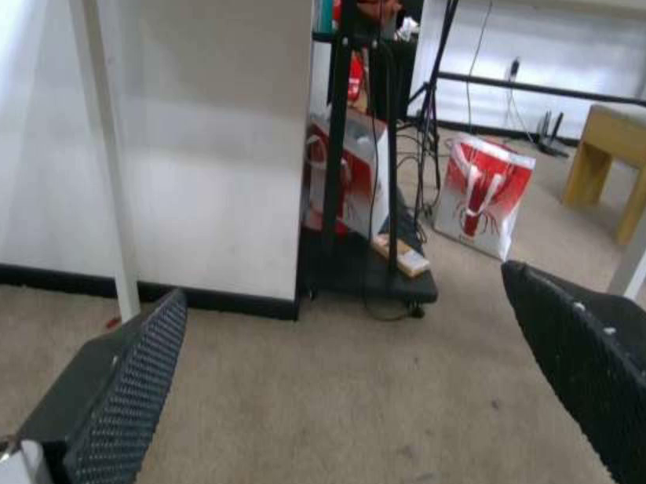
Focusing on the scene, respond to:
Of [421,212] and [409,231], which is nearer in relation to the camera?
[409,231]

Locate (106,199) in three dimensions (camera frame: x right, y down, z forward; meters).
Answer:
(-0.481, -0.070, 0.843)

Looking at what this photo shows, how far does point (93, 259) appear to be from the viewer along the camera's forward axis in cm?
100.7

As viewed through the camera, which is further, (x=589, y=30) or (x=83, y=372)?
(x=589, y=30)

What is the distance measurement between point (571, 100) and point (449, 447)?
283.5cm

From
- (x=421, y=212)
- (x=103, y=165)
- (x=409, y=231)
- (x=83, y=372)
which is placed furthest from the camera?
(x=421, y=212)

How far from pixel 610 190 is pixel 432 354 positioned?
2065mm

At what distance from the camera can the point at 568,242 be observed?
5.720ft

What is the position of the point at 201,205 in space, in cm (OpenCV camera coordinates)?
(-30.0, -6.7, 95.3)

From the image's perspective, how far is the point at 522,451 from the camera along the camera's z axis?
33.12 inches

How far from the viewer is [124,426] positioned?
0.082 metres

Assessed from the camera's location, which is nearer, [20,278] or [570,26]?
[20,278]

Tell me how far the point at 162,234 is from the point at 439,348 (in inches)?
30.69

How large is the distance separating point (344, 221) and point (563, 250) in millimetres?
1038

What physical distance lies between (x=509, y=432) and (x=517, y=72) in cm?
258.6

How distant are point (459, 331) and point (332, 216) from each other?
0.454m

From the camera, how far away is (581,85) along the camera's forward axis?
2.933 m

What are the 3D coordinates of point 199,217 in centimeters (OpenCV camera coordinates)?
(-30.8, -4.5, 96.5)

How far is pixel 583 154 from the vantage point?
79.78 inches

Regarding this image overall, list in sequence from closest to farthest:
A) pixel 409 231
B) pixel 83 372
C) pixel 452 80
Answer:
pixel 83 372, pixel 409 231, pixel 452 80

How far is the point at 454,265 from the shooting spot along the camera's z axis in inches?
56.10

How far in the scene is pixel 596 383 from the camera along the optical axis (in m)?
0.080

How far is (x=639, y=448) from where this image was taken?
0.070 meters
